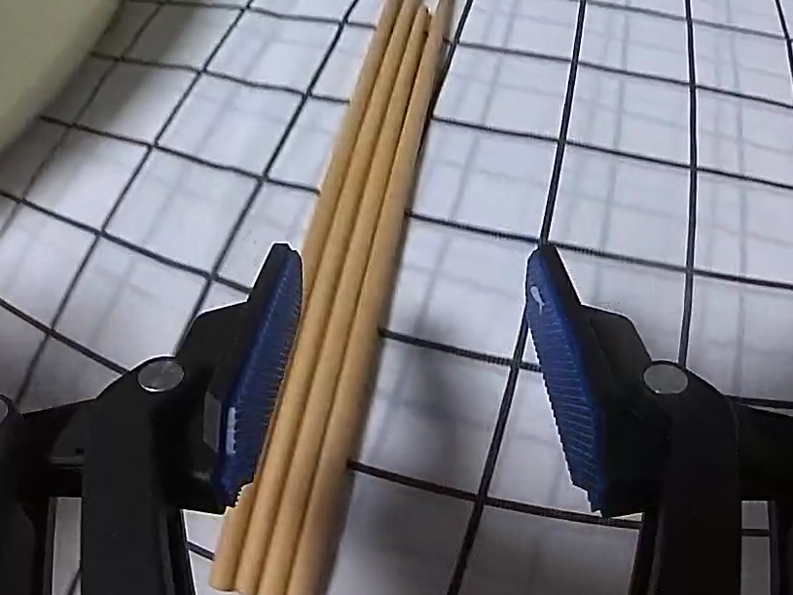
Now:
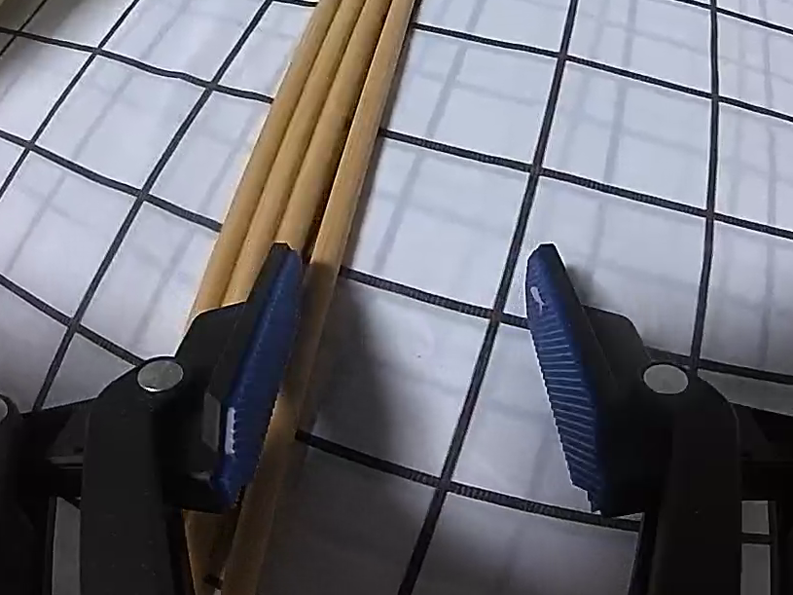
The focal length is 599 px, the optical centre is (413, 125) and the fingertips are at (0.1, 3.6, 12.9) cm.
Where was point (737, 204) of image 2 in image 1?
[713, 259]
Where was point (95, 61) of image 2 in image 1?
[152, 155]
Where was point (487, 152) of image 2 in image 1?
[503, 229]
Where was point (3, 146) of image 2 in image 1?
[73, 232]
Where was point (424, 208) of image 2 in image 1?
[453, 280]
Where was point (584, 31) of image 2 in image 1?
[580, 116]
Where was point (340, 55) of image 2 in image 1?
[372, 146]
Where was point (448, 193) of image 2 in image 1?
[472, 267]
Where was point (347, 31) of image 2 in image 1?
[377, 125]
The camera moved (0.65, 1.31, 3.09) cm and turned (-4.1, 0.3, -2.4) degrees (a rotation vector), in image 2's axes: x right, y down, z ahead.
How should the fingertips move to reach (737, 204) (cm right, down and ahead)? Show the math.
Match in image 1: (713, 259)
Lens distortion: large, but it mostly cancels out here
Corrected for the turn = (713, 259) rotated by (4.1, -0.3, 2.4) degrees = (700, 226)
Parallax in x = 700 - 737 = -37 px
Pixels from centre = 700 - 413 = 287 px
Depth = (focal length × move right - pixels from centre × move ahead) / parallax = (599 × 0.65 - 287 × 3.09) / (-37) = (389.35 - 886.83) / (-37) = -497.48 / (-37) = 13.4 cm
Right of the camera ≈ 8.1 cm
Down from the camera ≈ 2.0 cm
From the fingertips = (right, down, depth) - fingertips = (8.1, 2.0, 13.4) - (0.1, 3.6, 12.9) = (8.0, -1.6, 0.5) cm
Between the fingers? no
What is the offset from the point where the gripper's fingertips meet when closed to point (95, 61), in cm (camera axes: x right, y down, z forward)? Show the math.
Match in image 1: (152, 155)
Lens distortion: too large to triangulate
Estimated depth ≈ 17.6 cm
Right of the camera ≈ -10.4 cm
Down from the camera ≈ -2.1 cm
From the fingertips = (right, down, depth) - fingertips = (-10.4, -2.1, 17.6) - (0.1, 3.6, 12.9) = (-10.5, -5.7, 4.7) cm
Between the fingers? no
